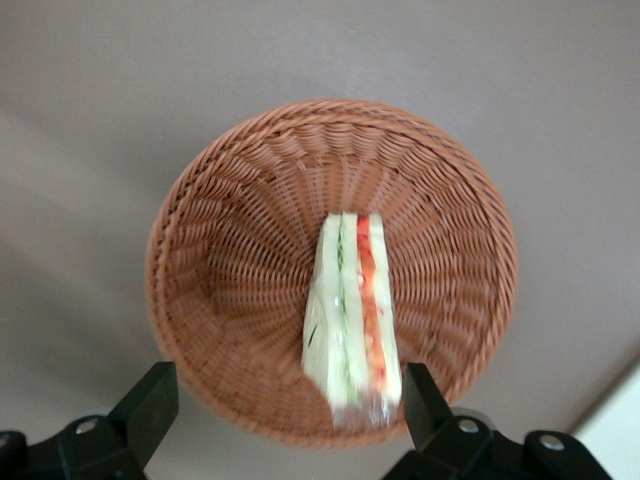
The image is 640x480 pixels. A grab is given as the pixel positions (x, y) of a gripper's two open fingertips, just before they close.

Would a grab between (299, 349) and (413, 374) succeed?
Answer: Yes

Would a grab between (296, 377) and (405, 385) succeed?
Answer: Yes

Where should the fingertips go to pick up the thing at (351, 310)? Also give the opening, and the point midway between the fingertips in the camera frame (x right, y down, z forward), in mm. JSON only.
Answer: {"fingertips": [[297, 346], [416, 352]], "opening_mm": 83, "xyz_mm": [24, 73, 270]}

